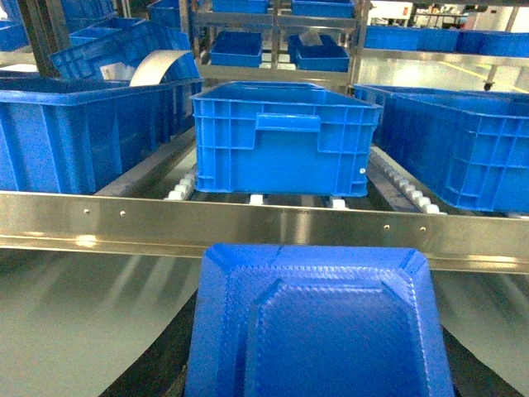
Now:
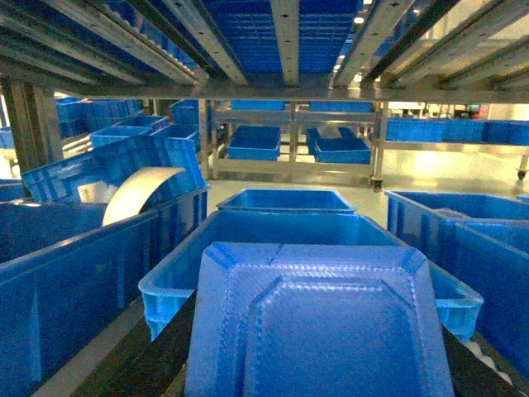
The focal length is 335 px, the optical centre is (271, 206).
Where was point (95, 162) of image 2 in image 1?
[114, 44]
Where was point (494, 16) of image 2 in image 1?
out of view
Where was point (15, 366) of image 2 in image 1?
[111, 157]
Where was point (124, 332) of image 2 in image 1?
[163, 158]
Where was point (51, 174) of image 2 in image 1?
[76, 56]
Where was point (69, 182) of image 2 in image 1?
[93, 63]
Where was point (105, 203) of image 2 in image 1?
[126, 80]
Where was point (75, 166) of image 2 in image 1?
[97, 48]
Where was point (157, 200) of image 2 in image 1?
[167, 79]
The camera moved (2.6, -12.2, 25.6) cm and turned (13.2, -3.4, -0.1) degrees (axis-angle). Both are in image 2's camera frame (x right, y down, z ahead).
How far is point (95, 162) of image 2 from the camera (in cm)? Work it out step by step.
In image 1: (114, 44)
Lens distortion: small
With the camera's turn undone = (114, 44) rotated by (-13.2, 3.4, 0.1) degrees = (149, 134)
Parallax in x = 149 - 95 = 54 px
Pixels from centre = 149 - 271 = -122 px
Depth = (focal length * move right - pixels from centre * move ahead) / parallax = (335 * 2.6 - (-122) * 25.6) / 54 = (871 - (-3123.2)) / 54 = 3994.2 / 54 = 74.0 cm
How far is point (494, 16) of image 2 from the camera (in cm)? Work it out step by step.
In image 1: out of view, so can't triangulate
Estimated depth ~ 45.9 cm
